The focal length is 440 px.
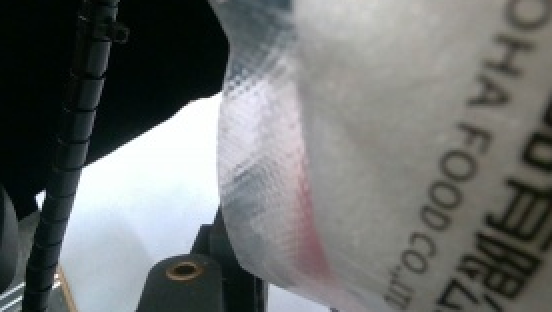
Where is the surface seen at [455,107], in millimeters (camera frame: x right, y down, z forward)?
(19, -5, 47)

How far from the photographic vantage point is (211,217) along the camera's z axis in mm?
270

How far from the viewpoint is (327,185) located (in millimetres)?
61

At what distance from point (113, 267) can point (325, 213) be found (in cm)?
23.2

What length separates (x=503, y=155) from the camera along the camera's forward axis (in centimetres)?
4.5

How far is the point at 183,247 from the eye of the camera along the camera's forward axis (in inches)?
10.18

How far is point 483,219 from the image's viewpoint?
0.159 ft

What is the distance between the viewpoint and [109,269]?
0.855 ft

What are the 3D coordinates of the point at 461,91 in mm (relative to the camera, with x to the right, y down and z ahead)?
(20, -7, 46)

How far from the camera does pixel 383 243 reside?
0.058m

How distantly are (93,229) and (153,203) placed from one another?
4.2 cm

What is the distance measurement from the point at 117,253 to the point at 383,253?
0.792ft

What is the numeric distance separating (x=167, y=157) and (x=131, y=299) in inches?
4.27

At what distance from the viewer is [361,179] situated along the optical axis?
0.188 feet

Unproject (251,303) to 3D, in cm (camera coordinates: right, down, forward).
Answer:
(-0.5, 3.0, 8.6)

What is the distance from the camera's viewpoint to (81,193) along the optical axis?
1.019 feet
